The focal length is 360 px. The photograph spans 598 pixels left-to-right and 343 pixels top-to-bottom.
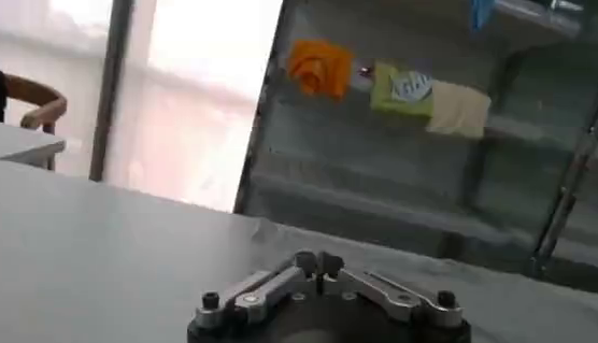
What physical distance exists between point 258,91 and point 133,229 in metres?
1.238

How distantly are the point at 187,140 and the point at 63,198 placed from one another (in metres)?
1.219

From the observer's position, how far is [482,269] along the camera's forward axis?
62.3 cm

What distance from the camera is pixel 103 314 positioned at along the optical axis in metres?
0.282

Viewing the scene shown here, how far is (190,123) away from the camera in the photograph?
163.1 cm

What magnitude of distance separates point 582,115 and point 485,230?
45.2 cm

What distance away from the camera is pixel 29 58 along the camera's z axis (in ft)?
5.175

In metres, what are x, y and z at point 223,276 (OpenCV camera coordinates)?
(-0.083, 0.115, 0.384)

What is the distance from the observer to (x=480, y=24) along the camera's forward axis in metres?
1.066

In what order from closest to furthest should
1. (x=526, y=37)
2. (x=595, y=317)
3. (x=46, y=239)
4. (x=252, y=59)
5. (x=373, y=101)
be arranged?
(x=46, y=239) → (x=595, y=317) → (x=373, y=101) → (x=526, y=37) → (x=252, y=59)

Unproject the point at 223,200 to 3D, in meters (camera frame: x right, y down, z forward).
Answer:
(-0.364, 0.140, 1.702)

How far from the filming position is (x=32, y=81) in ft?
5.232

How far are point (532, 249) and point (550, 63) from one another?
2.134ft

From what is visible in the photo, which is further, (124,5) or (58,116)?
(124,5)

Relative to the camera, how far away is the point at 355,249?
555 mm

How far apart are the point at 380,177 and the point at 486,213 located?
430mm

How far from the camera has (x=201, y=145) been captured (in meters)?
1.650

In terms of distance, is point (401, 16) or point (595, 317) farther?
point (401, 16)

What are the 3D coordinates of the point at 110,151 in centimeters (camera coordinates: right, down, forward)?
(-89.3, -9.6, 166.3)

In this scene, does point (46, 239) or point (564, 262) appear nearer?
point (46, 239)

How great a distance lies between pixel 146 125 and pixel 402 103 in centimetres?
116.5

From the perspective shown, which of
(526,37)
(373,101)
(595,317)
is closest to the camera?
(595,317)

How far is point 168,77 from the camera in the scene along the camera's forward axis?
159.7 centimetres
